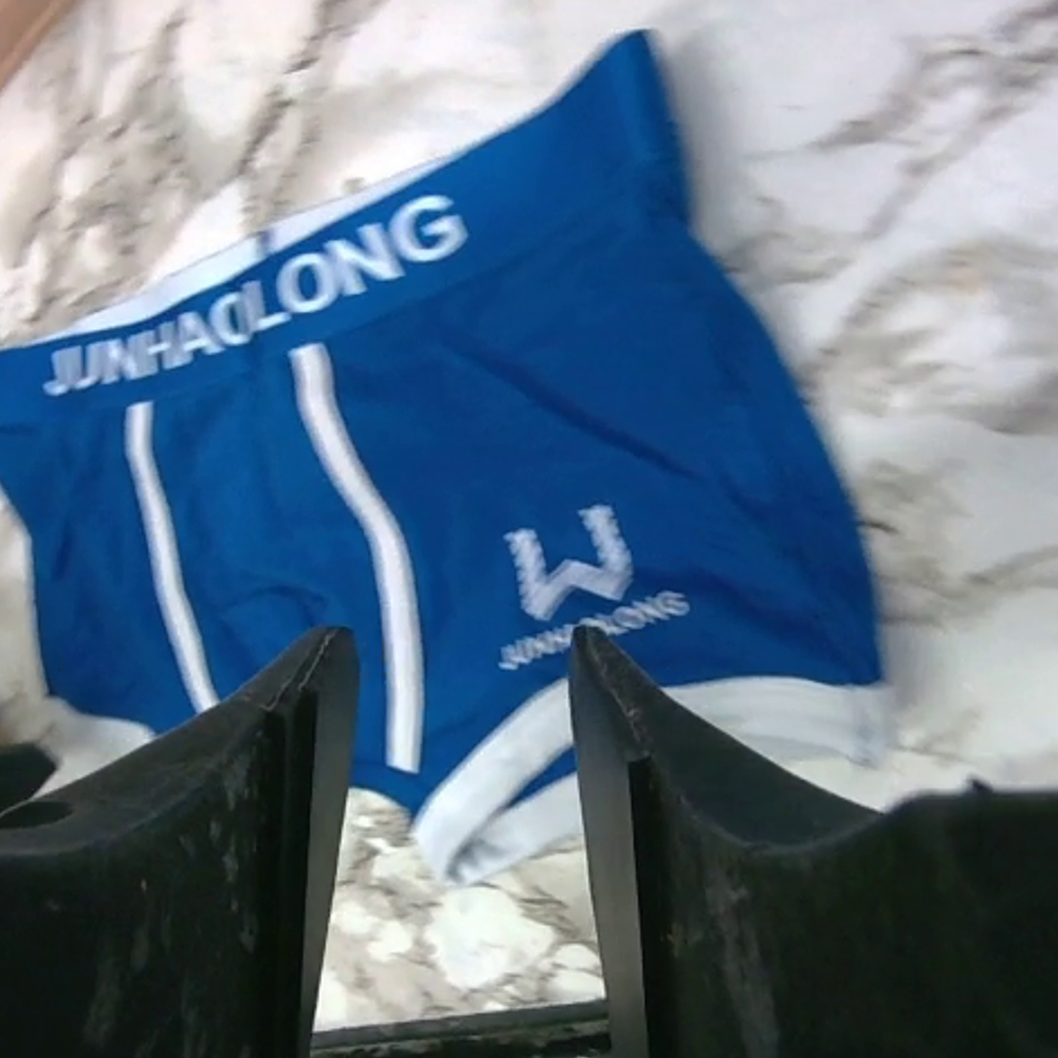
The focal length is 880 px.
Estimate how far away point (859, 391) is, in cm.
21.5
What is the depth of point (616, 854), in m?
0.085
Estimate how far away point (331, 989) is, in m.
0.368
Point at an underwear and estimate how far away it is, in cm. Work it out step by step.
Location: (468, 416)
Edges: (287, 223), (556, 841)
Size in the image = √((556 - 287)² + (841 - 223)²) = 674 px
True size ≈ 21.9 cm
Distance from the camera = focal length × true size / size in the image = 880 × 21.9 / 674 = 28.6 cm
